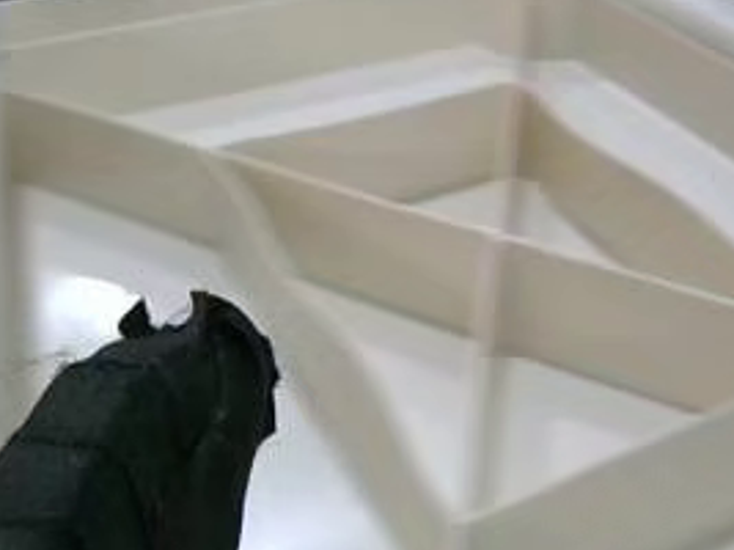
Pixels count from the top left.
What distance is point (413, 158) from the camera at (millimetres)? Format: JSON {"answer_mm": 364}
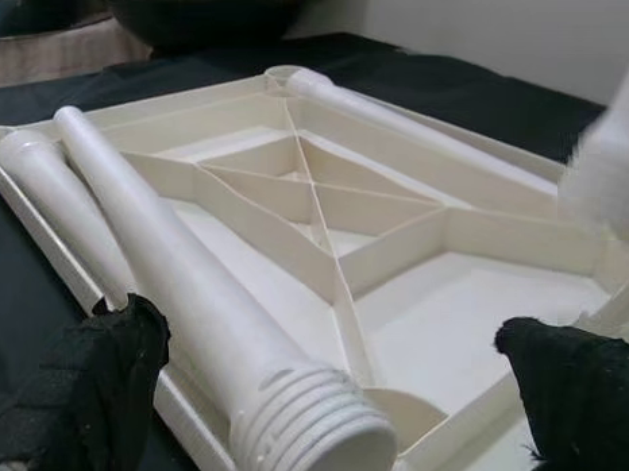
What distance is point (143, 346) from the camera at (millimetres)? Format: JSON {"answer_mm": 94}
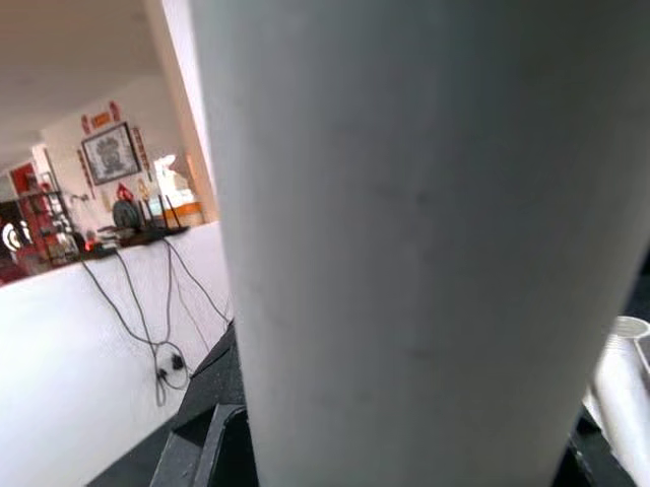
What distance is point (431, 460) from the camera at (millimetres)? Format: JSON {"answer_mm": 56}
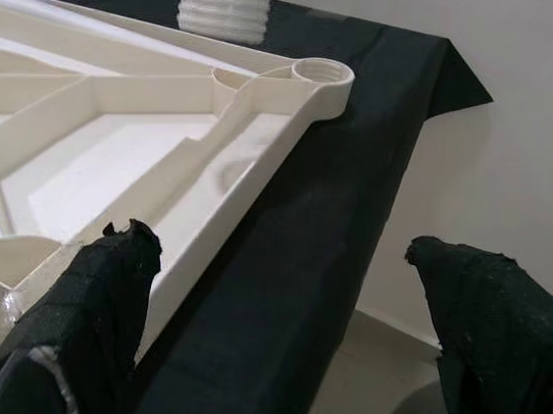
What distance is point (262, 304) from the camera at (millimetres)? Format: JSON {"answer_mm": 225}
